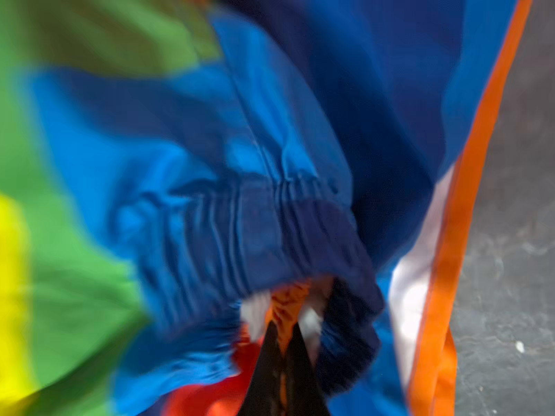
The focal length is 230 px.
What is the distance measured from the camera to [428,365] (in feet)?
0.45

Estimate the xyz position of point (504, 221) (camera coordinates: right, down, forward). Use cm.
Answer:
(13.5, 0.7, 13.9)

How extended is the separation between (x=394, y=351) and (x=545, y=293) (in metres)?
0.09

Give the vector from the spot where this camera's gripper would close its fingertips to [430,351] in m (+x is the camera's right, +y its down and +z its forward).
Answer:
(0.090, 0.030, 0.043)

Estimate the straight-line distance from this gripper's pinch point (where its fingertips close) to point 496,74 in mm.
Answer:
178

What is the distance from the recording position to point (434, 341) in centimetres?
13.8

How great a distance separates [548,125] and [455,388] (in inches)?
6.18

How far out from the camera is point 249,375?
13.0 centimetres

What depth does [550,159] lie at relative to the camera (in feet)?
0.44

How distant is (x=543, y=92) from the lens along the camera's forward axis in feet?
0.43

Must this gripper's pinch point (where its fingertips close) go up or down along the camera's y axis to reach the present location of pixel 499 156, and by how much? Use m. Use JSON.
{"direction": "up", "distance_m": 0.077}

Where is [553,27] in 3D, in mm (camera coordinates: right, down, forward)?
(156, -96, 129)

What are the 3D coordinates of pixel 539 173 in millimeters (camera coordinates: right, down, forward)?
(152, -19, 134)

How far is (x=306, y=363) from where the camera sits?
73mm

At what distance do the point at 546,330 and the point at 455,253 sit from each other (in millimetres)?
67

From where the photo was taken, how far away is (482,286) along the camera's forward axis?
143 millimetres

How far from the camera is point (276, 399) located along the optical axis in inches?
2.71

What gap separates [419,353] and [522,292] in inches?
2.75

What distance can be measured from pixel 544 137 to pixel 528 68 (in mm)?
38

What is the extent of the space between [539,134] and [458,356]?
133 millimetres

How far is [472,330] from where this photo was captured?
14.5cm
